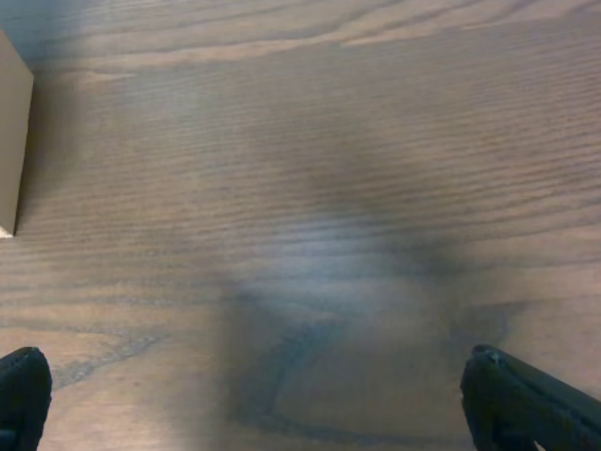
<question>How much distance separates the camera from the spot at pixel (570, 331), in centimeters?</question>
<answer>about 18.9 cm</answer>
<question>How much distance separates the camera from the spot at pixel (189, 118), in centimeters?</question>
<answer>about 25.7 cm</answer>
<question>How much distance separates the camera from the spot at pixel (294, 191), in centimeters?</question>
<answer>about 22.7 cm</answer>
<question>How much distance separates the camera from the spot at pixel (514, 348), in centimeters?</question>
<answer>about 18.6 cm</answer>
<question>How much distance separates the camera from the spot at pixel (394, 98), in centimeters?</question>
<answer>about 25.9 cm</answer>
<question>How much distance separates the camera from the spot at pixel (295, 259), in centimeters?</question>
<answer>about 20.8 cm</answer>
